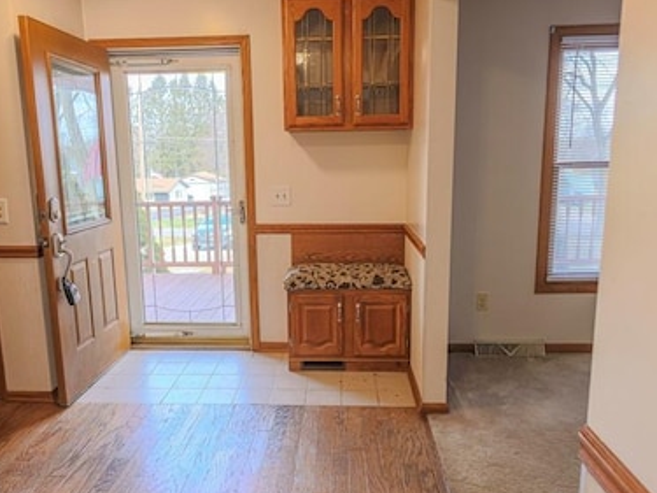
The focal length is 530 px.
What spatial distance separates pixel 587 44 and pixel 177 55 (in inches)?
101

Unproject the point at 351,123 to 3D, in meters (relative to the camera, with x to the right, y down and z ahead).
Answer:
(0.13, -0.72, 3.14)

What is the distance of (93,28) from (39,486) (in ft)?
8.73

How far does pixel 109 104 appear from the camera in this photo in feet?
11.1

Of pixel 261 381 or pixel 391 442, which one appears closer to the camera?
pixel 391 442

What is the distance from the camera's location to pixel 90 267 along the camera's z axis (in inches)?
122

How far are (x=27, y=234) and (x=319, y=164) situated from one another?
1.75 meters

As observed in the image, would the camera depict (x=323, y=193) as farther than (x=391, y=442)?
Yes

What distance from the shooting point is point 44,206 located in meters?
2.61

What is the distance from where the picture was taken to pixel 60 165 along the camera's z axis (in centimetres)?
274

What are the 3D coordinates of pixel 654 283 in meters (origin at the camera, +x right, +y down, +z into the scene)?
(0.49, 0.06, 0.81)

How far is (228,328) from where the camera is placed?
382 cm

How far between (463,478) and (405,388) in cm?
88

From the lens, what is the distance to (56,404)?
9.19 ft

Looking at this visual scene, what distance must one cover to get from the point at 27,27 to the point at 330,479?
2.49 meters

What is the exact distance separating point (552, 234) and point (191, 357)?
2513mm

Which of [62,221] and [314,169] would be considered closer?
[62,221]

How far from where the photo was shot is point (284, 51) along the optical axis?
3095 millimetres

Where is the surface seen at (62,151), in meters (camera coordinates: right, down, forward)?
(-1.45, -0.51, 2.82)

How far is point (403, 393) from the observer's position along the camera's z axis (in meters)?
2.97

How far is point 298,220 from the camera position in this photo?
350cm
